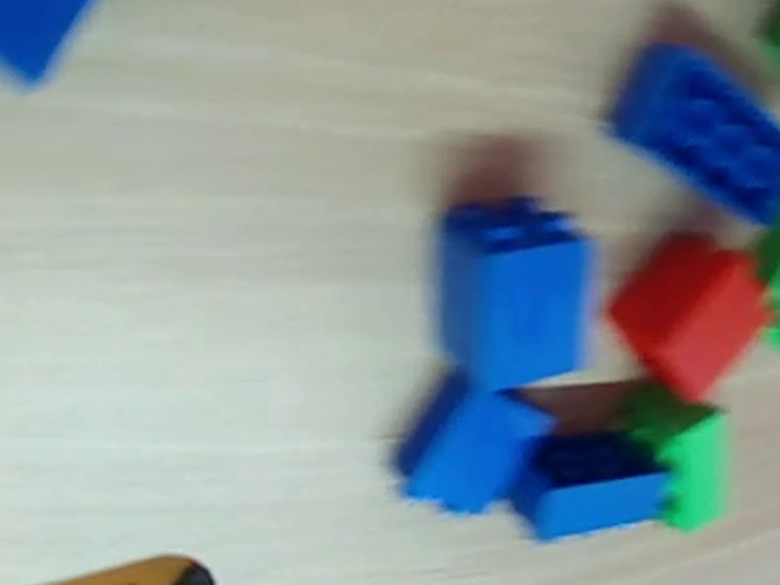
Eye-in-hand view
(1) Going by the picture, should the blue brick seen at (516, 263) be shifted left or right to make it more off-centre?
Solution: right
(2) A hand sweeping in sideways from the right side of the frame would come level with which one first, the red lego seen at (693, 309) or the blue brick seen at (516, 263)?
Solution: the red lego
